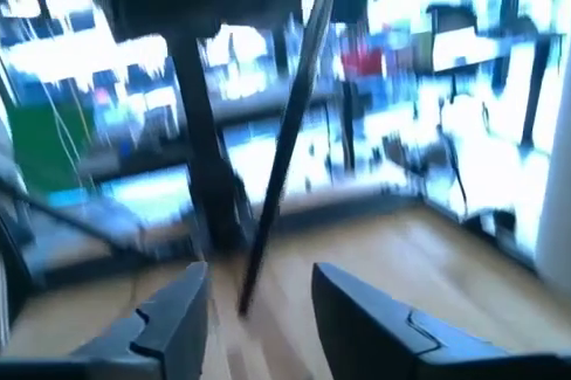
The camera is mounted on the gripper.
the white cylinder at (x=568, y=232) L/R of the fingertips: right
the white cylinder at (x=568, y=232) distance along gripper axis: 11.0 cm
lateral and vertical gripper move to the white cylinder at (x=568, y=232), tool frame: right 19.0 cm, then down 3.4 cm
